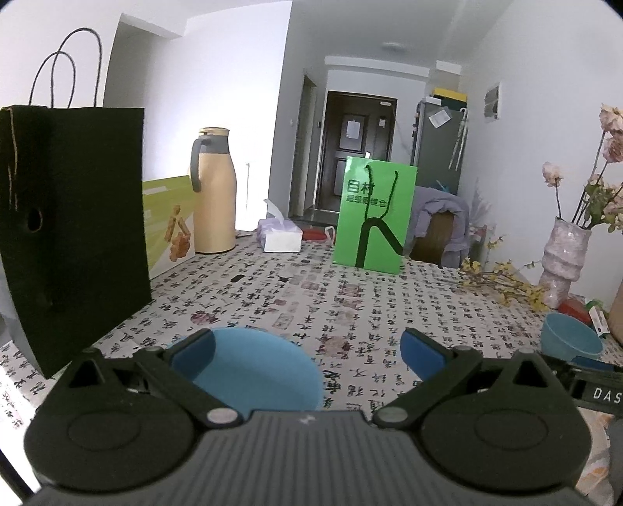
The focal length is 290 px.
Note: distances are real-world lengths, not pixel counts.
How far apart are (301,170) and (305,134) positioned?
0.57 metres

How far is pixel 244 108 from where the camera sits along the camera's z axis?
2.81 meters

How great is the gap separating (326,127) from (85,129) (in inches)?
204.55

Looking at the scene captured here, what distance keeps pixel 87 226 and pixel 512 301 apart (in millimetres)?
933

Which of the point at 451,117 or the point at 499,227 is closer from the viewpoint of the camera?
the point at 499,227

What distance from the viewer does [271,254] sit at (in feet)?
2.55

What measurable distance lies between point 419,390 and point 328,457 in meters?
0.03

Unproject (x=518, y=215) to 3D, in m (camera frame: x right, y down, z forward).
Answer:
(1.381, -0.291, 1.537)

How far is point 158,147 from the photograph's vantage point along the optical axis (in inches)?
125.44

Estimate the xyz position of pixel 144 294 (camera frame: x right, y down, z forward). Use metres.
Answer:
(-0.293, 0.063, 0.460)

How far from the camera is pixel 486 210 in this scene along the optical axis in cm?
208.7

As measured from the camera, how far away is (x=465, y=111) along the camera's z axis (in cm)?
269.6

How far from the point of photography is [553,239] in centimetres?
61.0

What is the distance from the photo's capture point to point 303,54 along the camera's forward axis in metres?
3.06

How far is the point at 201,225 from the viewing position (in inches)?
27.57

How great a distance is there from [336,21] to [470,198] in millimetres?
2683

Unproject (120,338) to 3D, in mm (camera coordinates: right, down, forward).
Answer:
(-292, 122, 371)

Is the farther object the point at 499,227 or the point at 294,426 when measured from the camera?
the point at 499,227

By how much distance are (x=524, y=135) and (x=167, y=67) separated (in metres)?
3.87

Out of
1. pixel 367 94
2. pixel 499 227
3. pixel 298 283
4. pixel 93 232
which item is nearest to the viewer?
pixel 93 232

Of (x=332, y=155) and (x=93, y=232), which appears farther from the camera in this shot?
(x=332, y=155)

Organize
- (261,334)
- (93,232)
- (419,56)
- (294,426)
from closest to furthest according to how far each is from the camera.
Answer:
(294,426), (261,334), (93,232), (419,56)

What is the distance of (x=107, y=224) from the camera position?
0.35m
